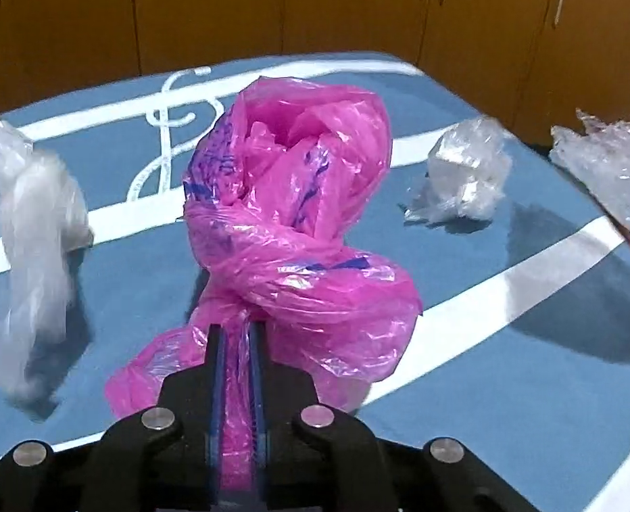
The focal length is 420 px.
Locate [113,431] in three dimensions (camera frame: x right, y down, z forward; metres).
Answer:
(-0.038, 0.036, 0.070)

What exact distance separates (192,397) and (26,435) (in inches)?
4.05

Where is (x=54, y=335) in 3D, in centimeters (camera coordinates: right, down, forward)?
(-10.1, 3.3, 13.9)

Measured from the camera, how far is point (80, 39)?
876 mm

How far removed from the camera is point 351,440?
0.075 m

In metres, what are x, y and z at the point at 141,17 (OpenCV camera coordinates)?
(-0.420, -0.610, 0.867)

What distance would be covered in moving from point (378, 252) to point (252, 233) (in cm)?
12.2

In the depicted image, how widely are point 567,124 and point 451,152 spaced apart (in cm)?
133.0

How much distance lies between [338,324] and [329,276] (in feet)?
0.050

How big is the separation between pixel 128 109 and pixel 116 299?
190 millimetres

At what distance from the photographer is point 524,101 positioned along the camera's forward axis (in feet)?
3.737

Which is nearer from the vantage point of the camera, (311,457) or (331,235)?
(311,457)

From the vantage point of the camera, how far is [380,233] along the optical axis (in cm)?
23.4

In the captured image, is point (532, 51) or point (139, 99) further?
point (532, 51)

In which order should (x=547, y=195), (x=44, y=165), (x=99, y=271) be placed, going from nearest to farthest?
(x=44, y=165) → (x=99, y=271) → (x=547, y=195)

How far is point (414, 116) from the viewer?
33.2 centimetres

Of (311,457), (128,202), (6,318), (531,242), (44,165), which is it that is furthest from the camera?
(531,242)

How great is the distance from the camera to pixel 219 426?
8.0 centimetres

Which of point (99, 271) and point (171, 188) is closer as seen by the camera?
point (99, 271)

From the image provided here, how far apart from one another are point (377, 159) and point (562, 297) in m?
0.167

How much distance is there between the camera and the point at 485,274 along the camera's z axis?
0.223 m

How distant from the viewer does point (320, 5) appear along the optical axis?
0.905m

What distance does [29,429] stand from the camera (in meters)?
0.128
